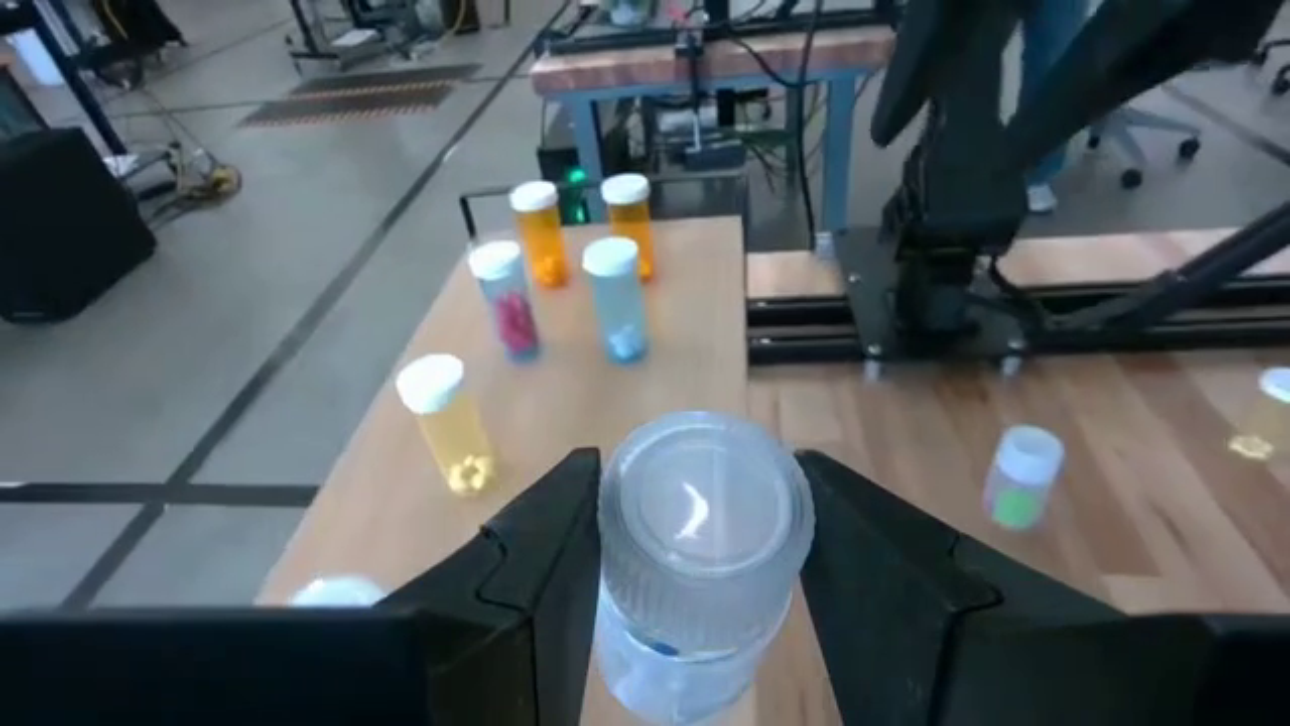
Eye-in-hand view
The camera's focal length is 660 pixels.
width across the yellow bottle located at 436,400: 2.3 cm
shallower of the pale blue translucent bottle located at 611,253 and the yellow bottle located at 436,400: the yellow bottle
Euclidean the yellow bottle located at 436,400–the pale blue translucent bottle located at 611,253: 11.3 cm
